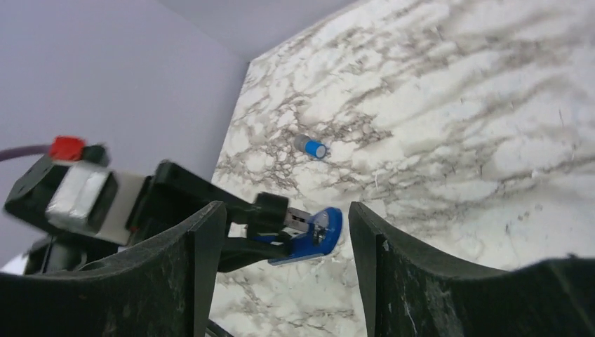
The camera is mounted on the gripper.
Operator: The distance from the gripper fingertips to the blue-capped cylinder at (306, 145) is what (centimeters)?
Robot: Around 41.5 cm
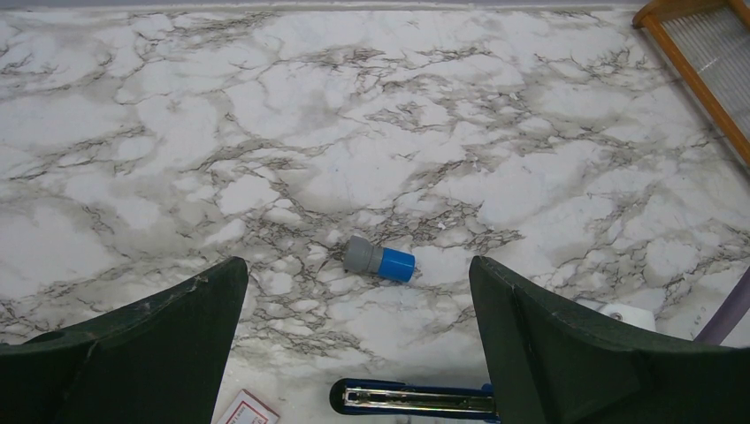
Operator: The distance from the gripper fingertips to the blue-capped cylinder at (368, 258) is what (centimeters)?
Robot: Around 20.3 cm
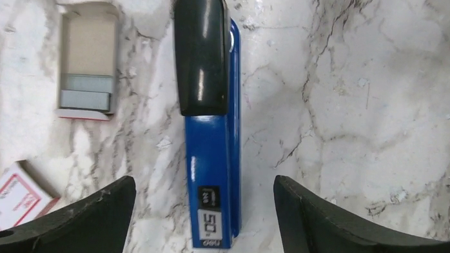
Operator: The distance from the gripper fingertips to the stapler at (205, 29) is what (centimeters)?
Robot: Around 7.7 cm
